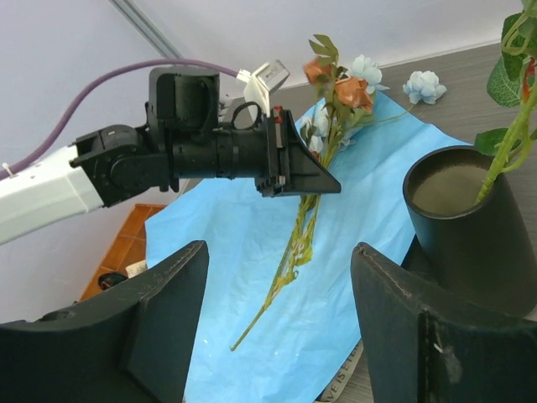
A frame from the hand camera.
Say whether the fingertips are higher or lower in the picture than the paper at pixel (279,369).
higher
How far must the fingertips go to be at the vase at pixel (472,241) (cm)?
19.2 cm
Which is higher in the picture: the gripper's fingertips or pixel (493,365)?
the gripper's fingertips
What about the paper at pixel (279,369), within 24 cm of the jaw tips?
no
